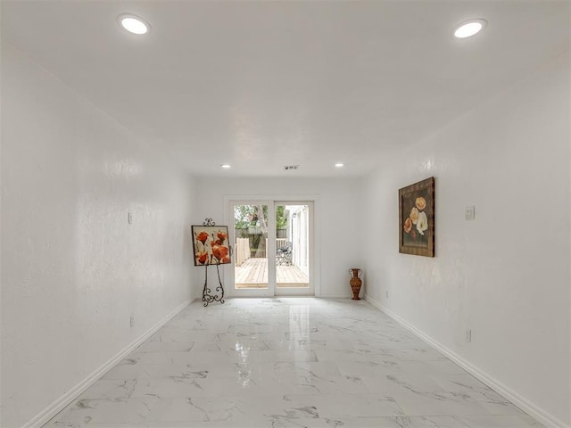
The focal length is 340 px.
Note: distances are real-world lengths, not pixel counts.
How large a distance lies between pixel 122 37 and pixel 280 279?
5616 mm

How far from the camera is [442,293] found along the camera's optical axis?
362 centimetres

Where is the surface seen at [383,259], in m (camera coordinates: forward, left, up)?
(5.57, -1.62, -0.76)

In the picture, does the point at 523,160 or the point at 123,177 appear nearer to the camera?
the point at 523,160

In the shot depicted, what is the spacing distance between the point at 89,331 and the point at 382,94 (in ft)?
10.4

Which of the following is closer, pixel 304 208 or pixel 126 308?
pixel 126 308

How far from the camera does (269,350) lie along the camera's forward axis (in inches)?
144

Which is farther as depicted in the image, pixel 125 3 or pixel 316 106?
pixel 316 106

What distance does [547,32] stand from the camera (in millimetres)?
1924

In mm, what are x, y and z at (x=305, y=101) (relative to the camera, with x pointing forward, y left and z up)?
(2861, -171, 959)

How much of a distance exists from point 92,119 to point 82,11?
145cm

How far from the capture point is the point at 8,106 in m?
2.01

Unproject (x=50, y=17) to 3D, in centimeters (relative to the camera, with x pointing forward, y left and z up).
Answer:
(176, 123, 103)

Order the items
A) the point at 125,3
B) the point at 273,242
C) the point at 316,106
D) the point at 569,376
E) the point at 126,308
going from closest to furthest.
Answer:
the point at 125,3 → the point at 569,376 → the point at 316,106 → the point at 126,308 → the point at 273,242

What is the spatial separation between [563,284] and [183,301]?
5.18 m

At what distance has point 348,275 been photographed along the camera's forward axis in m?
6.82

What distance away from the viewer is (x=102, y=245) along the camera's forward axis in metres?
3.11

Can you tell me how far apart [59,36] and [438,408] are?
3.48 metres

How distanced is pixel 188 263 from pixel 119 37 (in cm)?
475

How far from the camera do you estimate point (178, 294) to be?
555cm

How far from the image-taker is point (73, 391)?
2.61 m

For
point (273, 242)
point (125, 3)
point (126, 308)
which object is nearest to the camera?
point (125, 3)

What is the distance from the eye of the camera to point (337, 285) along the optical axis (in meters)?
6.81
